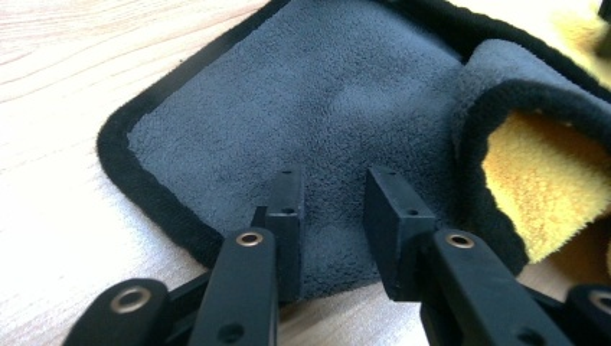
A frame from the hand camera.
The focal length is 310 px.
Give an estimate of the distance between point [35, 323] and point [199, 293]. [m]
0.064
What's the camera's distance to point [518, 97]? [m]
0.094
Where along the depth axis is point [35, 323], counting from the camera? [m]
0.091
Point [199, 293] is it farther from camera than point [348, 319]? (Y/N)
N
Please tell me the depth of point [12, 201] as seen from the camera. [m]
0.104
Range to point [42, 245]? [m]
0.099
